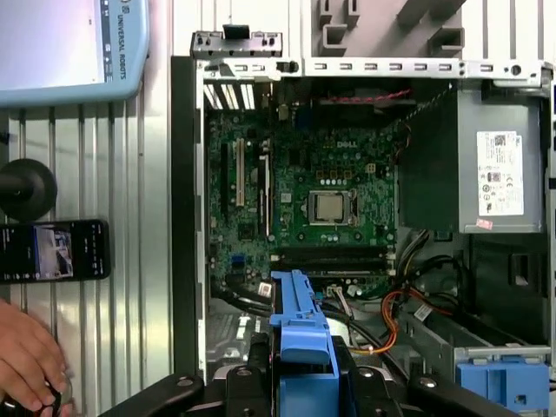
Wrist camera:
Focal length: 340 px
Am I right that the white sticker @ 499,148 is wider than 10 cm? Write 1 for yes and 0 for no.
0
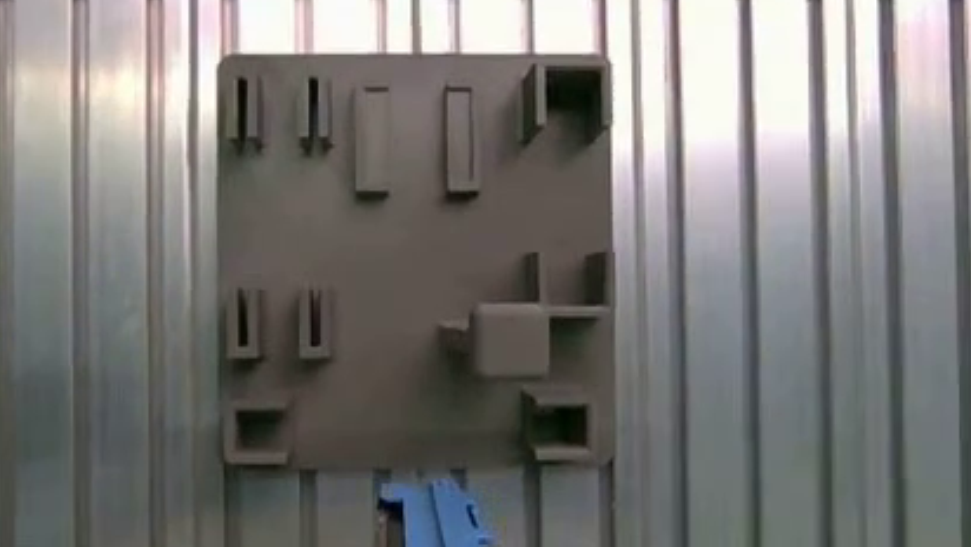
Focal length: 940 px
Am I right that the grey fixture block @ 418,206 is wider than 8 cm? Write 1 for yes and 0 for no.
1
